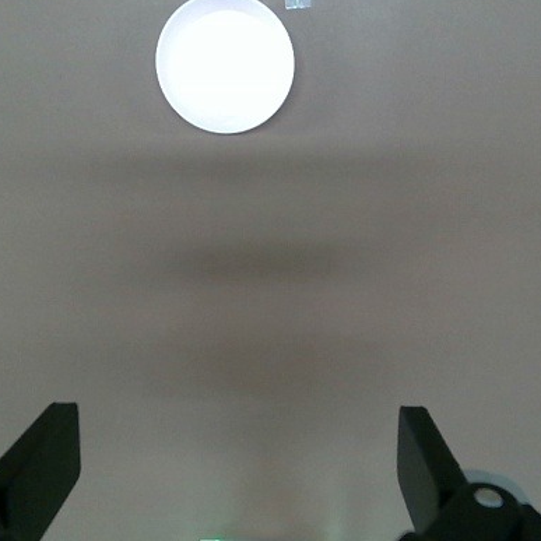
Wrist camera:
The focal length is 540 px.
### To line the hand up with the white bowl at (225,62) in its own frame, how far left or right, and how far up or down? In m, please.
0.037 m to the left / 0.172 m up.

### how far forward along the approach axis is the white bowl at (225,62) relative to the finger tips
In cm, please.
36.5 cm.

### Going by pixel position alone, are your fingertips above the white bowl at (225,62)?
No.

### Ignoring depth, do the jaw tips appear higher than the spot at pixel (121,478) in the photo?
Yes.

